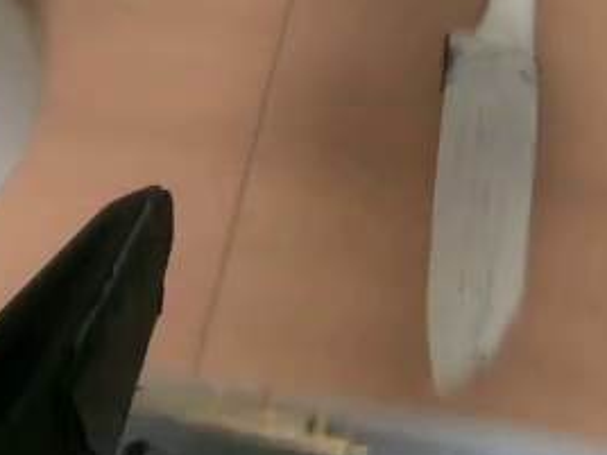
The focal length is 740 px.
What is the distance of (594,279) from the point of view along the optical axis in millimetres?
296

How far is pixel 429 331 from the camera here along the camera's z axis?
0.296m

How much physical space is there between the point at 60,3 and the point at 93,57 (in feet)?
0.134

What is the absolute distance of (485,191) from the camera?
0.313 meters

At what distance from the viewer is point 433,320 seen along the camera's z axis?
297 mm

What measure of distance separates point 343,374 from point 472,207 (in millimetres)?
89

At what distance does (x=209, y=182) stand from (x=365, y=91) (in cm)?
8.3

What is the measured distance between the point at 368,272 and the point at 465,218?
0.156ft

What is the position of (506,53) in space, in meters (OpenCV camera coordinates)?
(0.094, -0.081, 0.334)

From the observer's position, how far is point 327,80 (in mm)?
349

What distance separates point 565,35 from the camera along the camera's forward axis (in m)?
0.338

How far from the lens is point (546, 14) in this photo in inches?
13.50

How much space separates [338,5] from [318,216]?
4.38 inches

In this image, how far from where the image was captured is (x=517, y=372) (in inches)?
11.37

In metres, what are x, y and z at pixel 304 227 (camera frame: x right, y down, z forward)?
(0.002, 0.000, 0.325)

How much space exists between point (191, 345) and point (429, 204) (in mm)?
117

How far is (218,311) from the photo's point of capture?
319 millimetres

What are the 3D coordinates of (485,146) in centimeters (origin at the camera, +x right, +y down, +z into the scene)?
(8.1, -3.6, 32.0)
